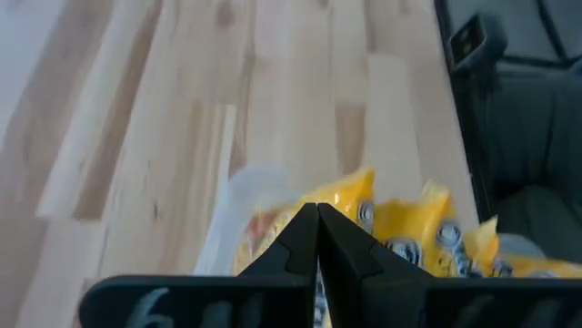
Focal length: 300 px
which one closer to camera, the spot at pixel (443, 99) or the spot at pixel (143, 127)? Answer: the spot at pixel (143, 127)
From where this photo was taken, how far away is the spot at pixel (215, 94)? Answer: 27.4 centimeters
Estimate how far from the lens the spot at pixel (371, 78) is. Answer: 31.4 centimeters
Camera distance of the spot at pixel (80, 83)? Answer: 25.4 centimeters
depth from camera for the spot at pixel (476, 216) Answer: 27.2 centimeters
